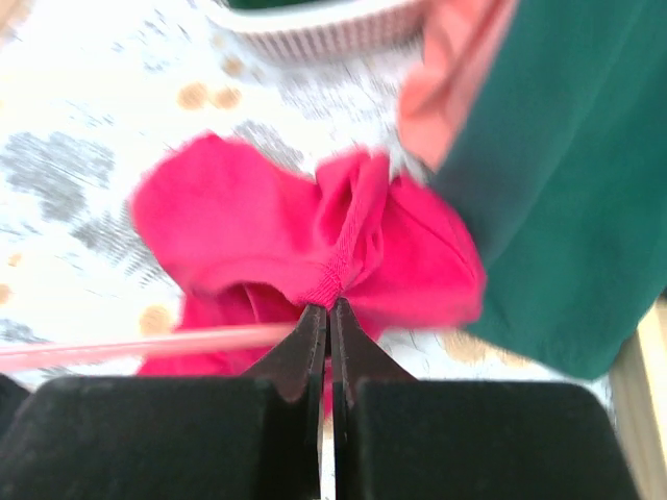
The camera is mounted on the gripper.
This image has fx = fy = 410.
What depth would a depth sensor at the camera report for the surface at (x=442, y=226) (inches)? Tell me briefly.
Answer:
Its depth is about 7.9 inches.
Figure out whether the surface at (x=41, y=20) or the surface at (x=390, y=344) is nearer the camera. Tell me briefly.
Answer:
The surface at (x=390, y=344) is closer.
Quick one: depth of the surface at (x=206, y=93) (inches)? Tell me briefly.
Answer:
It's 17.0 inches away.
